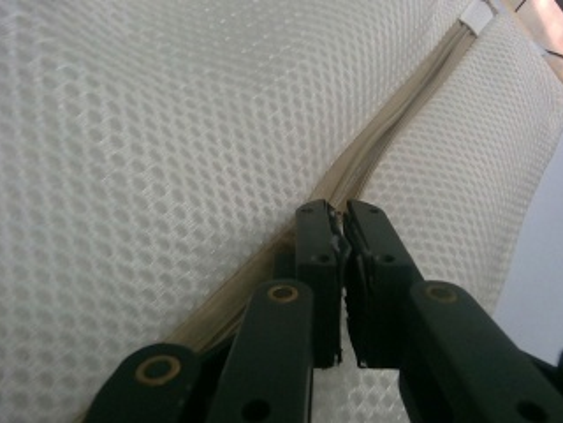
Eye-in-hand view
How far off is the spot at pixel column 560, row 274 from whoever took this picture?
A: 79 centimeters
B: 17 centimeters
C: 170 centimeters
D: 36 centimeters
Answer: B
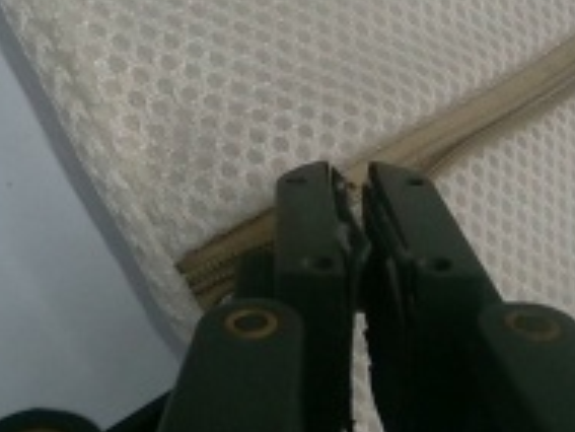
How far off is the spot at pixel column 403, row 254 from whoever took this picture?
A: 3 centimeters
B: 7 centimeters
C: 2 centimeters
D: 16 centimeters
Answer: B
